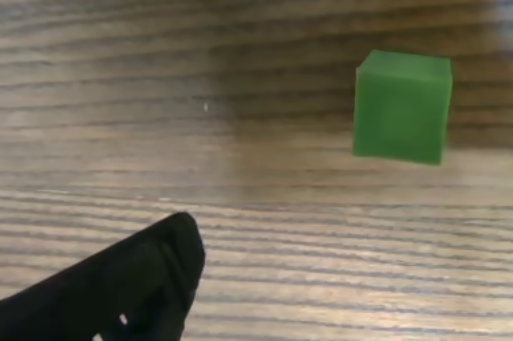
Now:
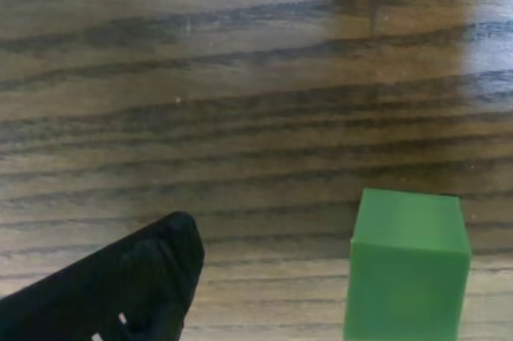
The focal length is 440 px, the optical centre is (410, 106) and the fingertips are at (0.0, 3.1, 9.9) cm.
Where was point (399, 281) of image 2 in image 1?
[394, 106]
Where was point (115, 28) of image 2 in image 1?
out of view
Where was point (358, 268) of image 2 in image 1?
[362, 94]
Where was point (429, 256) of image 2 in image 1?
[417, 85]
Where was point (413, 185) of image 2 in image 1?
[412, 47]
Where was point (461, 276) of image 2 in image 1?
[442, 103]
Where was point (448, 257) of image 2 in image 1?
[431, 87]
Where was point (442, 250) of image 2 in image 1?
[427, 82]
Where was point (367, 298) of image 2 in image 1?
[369, 120]
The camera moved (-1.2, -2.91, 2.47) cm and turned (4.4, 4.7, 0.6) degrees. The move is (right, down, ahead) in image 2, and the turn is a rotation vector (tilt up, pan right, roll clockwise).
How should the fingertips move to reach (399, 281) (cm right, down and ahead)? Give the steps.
In image 1: (394, 106)
Lens distortion: small
With the camera's turn undone = (394, 106) rotated by (-4.4, -4.7, -0.6) degrees = (358, 140)
Parallax in y = 140 - 281 = -141 px
Pixels from centre = 140 - 106 = 34 px
Depth = (focal length · move down - pixels from centre · move ahead) / parallax = (440 · (-2.91) - 34 · 2.47) / (-141) = (-1280.4 - 83.98) / (-141) = -1364.38 / (-141) = 9.7 cm
Right of the camera = (x - centre x) · depth / focal length = (399 - 410) · 9.7 / 440 = -0.2 cm
Down from the camera = (y - centre y) · depth / focal length = (281 - 106) · 9.7 / 440 = 3.9 cm
From the fingertips = (right, down, depth) - fingertips = (-0.2, 3.9, 9.7) - (0.0, 3.1, 9.9) = (-0.2, 0.8, -0.2) cm
Between the fingers? yes
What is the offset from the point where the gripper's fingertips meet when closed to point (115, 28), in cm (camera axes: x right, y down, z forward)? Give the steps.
In image 1: out of view, so can't triangulate
Estimated depth ≈ 10.7 cm
Right of the camera = (x - centre x) · depth / focal length = (115 - 410) · 10.7 / 440 = -7.2 cm
Down from the camera = (y - centre y) · depth / focal length = (28 - 106) · 10.7 / 440 = -1.9 cm
From the fingertips = (right, down, depth) - fingertips = (-7.2, -1.9, 10.7) - (0.0, 3.1, 9.9) = (-7.2, -5.0, 0.8) cm
Between the fingers? no
